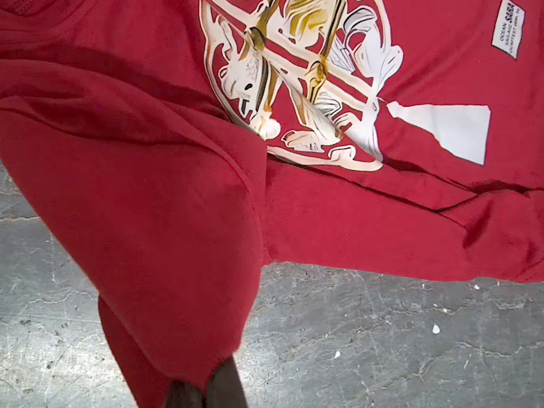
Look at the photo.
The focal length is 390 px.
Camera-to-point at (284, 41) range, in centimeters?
27.3
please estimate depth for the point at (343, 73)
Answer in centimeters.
30.0
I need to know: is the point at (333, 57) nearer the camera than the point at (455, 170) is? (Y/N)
Y.
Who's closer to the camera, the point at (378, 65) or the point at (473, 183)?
point at (378, 65)
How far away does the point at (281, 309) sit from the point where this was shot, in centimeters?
29.2
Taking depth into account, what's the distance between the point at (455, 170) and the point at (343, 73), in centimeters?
13.7
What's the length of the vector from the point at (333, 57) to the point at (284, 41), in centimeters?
4.3
